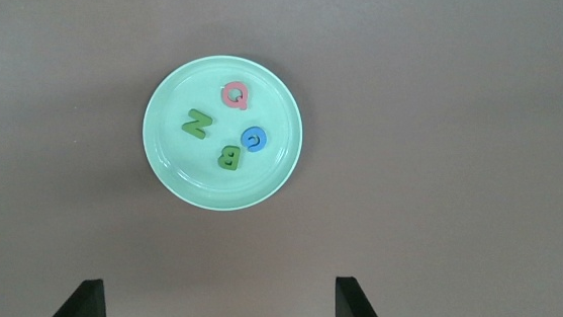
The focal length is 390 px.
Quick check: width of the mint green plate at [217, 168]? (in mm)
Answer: 197mm
